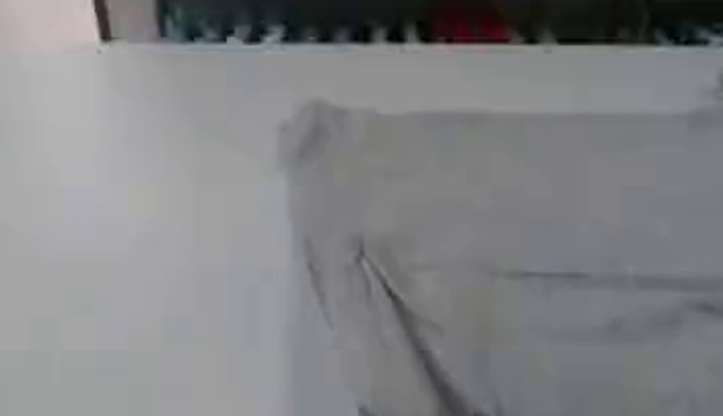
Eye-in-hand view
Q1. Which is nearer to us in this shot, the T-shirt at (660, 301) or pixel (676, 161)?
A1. The T-shirt at (660, 301).

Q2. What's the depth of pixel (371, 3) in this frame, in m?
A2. 1.578 m.

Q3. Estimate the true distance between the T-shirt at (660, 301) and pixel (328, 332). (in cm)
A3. 14.0 cm.

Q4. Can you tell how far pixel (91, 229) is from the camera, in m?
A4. 0.349 m.

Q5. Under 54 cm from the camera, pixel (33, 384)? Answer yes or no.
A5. Yes.

